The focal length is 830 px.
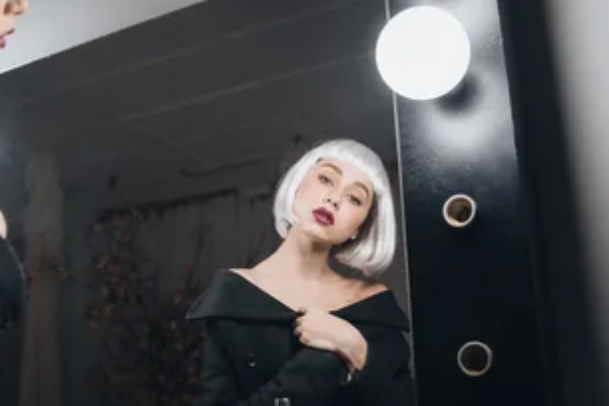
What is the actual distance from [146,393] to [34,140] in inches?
18.0

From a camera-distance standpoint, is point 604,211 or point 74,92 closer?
point 604,211

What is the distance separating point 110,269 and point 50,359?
0.16 meters

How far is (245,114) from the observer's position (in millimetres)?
1219

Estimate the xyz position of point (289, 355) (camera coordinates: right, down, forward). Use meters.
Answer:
(-0.02, 0.20, 1.11)

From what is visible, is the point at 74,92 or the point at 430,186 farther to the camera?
the point at 74,92

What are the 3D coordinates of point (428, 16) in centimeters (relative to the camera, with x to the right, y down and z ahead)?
(17, -25, 115)

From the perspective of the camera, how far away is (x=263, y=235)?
45.9 inches

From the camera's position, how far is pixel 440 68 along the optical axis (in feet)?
3.74

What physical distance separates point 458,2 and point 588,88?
0.69 feet

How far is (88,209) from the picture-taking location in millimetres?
1256

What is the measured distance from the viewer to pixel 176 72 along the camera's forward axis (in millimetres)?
1296

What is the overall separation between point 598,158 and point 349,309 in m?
0.37

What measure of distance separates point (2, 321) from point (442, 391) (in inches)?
21.8

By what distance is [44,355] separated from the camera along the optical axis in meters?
1.20

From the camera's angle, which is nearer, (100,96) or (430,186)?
(430,186)

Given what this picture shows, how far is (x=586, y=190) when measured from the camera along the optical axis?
1.10m

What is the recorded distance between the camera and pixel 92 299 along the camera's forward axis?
123 cm

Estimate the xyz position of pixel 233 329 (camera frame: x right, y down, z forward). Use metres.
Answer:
(-0.10, 0.18, 1.15)

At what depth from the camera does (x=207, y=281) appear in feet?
3.87

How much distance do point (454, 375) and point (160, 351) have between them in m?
0.41
